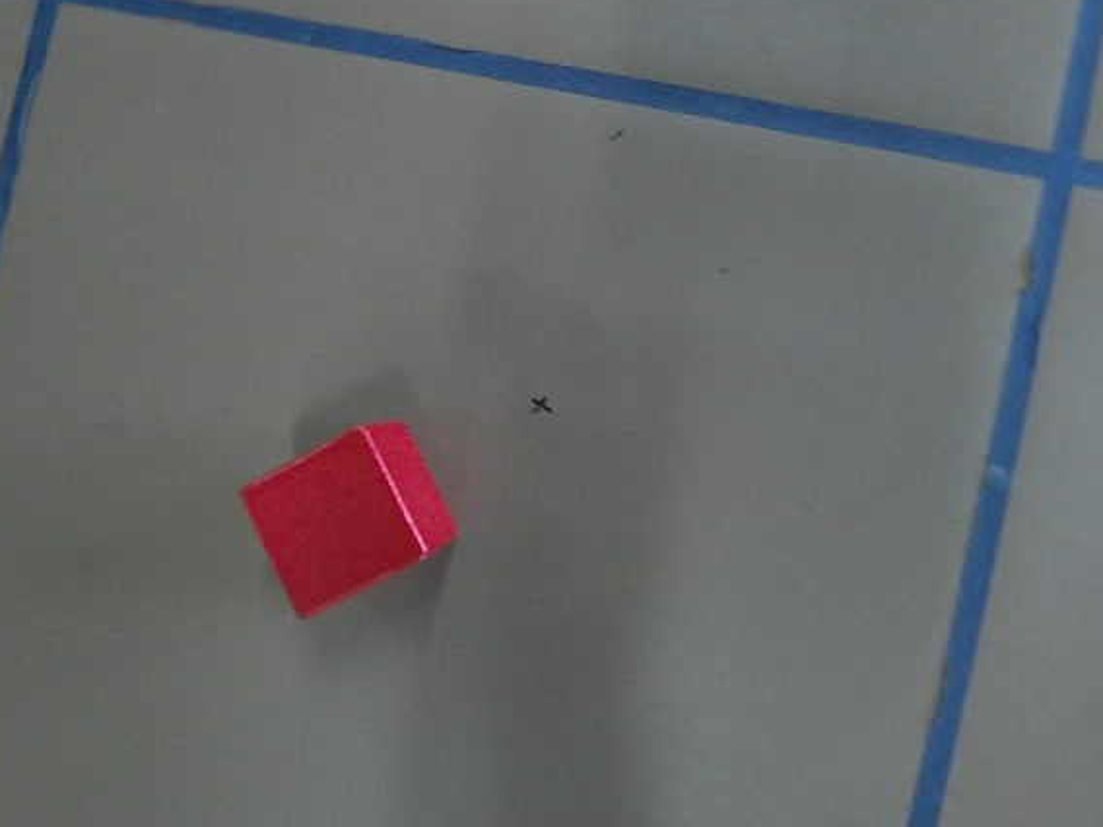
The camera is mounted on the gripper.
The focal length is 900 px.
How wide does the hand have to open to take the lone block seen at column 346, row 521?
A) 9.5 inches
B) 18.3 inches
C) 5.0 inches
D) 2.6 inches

D

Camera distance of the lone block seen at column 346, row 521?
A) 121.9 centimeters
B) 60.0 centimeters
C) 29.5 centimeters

C

